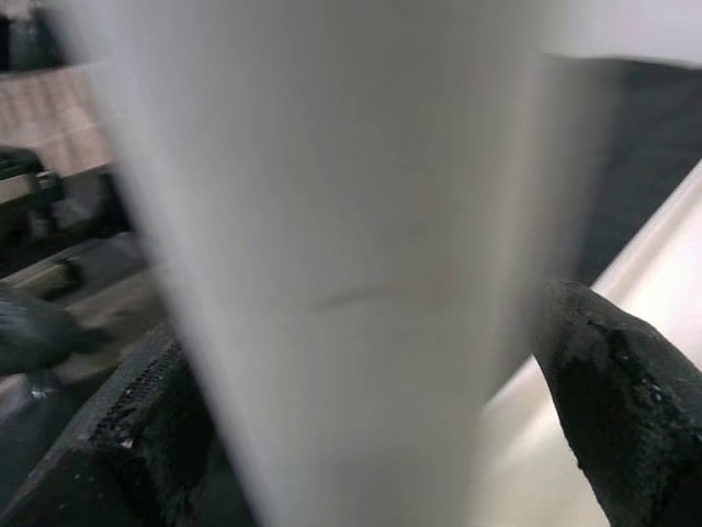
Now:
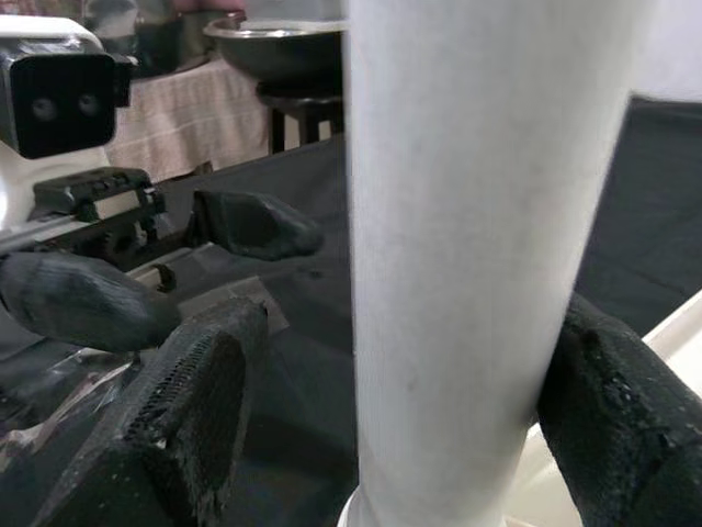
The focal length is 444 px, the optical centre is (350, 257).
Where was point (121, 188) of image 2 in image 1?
[4, 172]
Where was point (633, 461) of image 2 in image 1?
on the gripper
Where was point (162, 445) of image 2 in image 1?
on the gripper
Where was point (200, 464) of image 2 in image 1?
on the gripper
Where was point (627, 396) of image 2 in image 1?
on the gripper
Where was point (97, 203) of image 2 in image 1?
out of view
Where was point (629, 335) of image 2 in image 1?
on the gripper
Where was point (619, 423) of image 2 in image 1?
on the gripper
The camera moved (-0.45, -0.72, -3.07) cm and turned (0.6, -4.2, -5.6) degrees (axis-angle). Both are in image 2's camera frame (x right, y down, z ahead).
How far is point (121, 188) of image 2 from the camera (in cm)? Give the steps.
Match in image 1: (4, 172)
Lens distortion: small
Without the rotation = (4, 172) rotated by (-0.6, 4.2, 5.6) degrees = (63, 151)
Disparity in x = 63 − 121 = -58 px
Pixels from centre = 63 − 350 = -287 px
Depth = (focal length × move right − pixels from centre × move ahead) / disparity = (444 × (-0.45) − (-287) × (-3.07)) / (-58) = (-199.8 − 881.09) / (-58) = -1080.89 / (-58) = 18.6 cm
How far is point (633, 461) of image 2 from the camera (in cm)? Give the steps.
Match in image 1: it moves with the camera, so can't triangulate
Depth ≈ 6.1 cm
